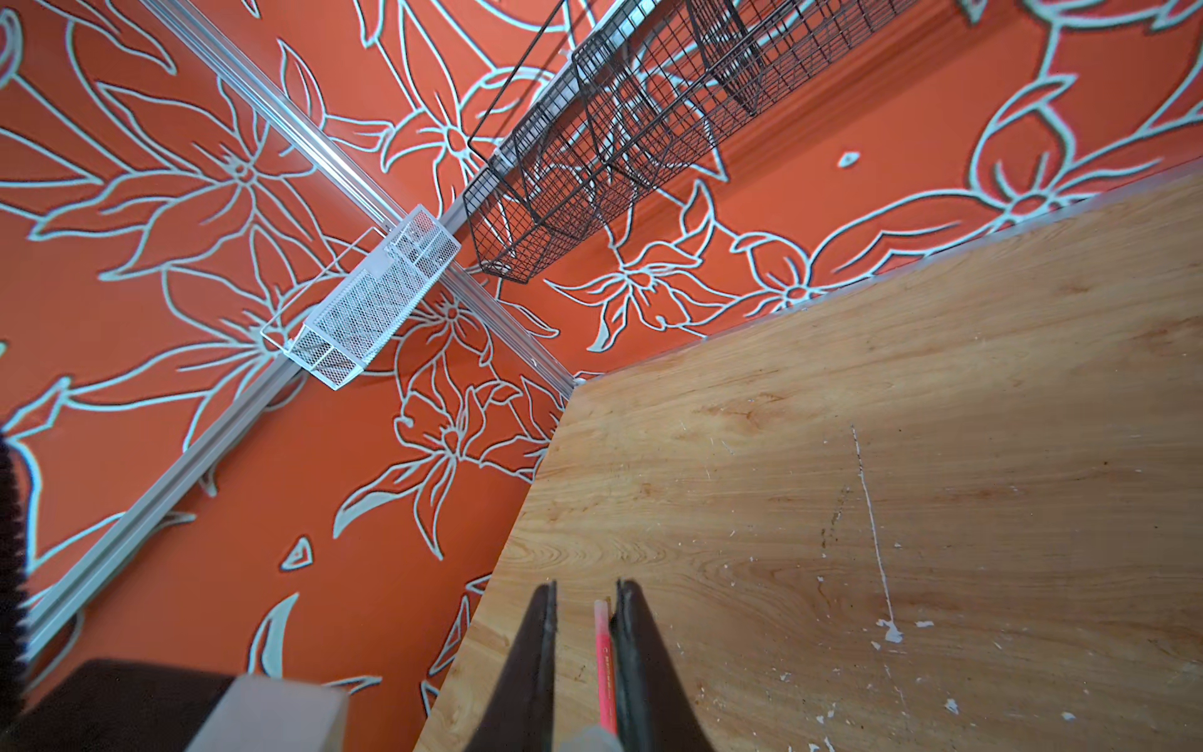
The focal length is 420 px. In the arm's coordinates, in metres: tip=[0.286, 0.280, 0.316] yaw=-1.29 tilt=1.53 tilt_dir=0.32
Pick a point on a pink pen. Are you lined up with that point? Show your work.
Pink pen: at (604, 665)
Where the gripper would land if it went straight down: (582, 604)
Gap right in the image ≈ 0.014 m
Gap up in the image ≈ -0.021 m
Image right, in the arm's axes = (cos(yaw), sin(yaw)) = (cos(-1.29), sin(-1.29)) = (0.277, -0.961)
Image up, in the arm's axes = (-sin(yaw), cos(yaw)) = (0.961, 0.277)
Move = gap right * image right + gap up * image up = 0.014 * (0.277, -0.961) + (-0.021) * (0.961, 0.277) = (-0.016, -0.019) m
Goal = tip + move = (0.286, 0.280) + (-0.016, -0.019) = (0.270, 0.261) m
Length of the move = sqrt((-0.016)^2 + (-0.019)^2) = 0.025 m
Lined up (within 0.02 m)? 0.025 >= 0.02, so no
